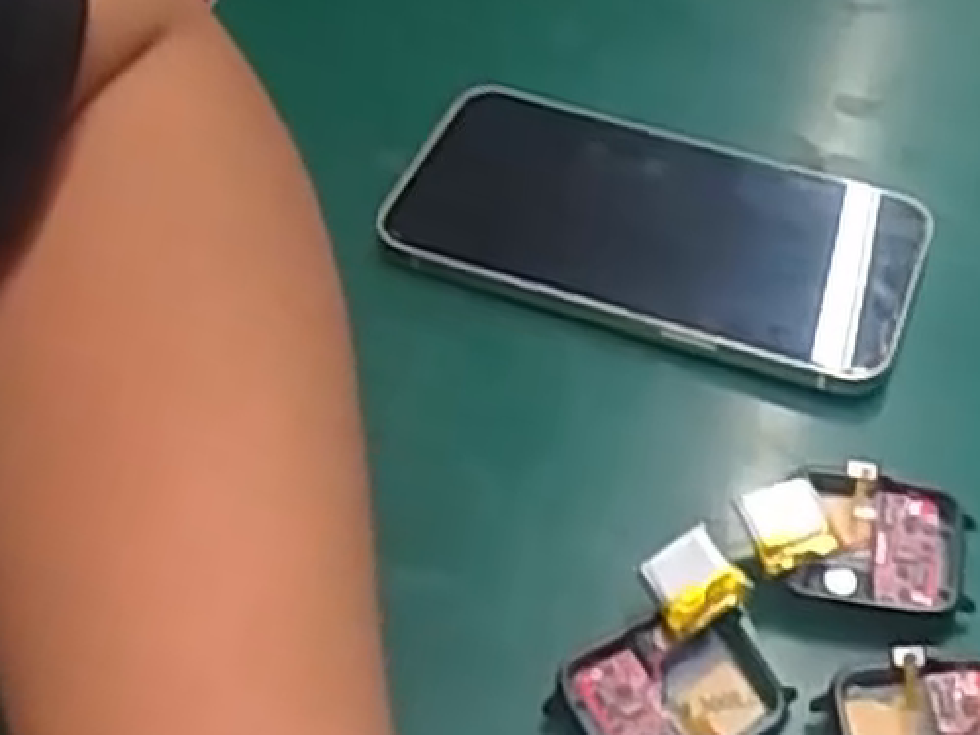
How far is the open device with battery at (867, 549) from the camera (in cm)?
35.0
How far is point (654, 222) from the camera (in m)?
0.41
